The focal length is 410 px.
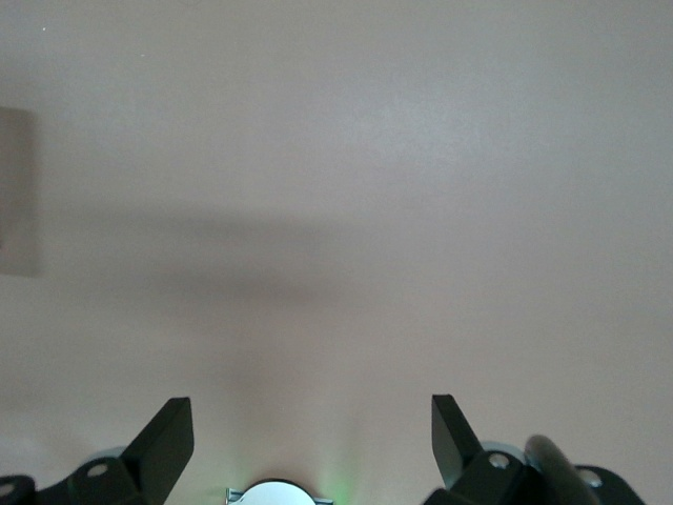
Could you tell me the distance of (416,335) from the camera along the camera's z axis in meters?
0.638

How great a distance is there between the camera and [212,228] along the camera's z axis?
24.16 inches

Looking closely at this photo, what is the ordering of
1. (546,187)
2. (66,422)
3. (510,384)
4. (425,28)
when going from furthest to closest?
(66,422)
(510,384)
(546,187)
(425,28)

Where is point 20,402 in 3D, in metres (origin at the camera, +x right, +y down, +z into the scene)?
(-0.543, 0.253, 0.687)

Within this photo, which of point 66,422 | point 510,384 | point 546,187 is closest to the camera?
point 546,187

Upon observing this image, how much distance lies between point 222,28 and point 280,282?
36.7cm

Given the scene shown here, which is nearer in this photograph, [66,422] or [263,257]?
[263,257]

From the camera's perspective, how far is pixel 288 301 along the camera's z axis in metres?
0.633

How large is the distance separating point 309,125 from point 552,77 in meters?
0.341

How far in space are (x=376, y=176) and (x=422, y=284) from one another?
0.581 ft

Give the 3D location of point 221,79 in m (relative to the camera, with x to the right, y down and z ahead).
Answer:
(-0.166, -0.246, 0.569)

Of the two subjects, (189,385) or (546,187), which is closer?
(546,187)

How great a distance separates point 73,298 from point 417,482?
0.648 meters

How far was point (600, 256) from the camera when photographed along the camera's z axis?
602mm

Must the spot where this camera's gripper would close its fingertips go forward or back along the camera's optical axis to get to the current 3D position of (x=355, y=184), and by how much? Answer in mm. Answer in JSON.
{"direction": "forward", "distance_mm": 430}

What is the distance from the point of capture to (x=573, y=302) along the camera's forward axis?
618 mm

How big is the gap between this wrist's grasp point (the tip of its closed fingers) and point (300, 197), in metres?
0.461

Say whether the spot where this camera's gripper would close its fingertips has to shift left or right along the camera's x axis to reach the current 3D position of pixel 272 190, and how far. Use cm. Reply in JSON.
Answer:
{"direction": "left", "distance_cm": 8.7}

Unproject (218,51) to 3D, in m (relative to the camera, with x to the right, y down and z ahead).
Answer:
(-0.168, -0.282, 0.561)

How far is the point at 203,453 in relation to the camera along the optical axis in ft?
2.283

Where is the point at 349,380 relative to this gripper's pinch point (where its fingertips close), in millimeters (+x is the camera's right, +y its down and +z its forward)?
(28, 144, 494)

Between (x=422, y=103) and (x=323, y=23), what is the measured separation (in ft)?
0.566

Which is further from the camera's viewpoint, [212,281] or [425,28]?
[212,281]

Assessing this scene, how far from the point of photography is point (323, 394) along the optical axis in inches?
26.16

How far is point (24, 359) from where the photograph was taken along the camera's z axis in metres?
0.670

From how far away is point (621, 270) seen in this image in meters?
0.606
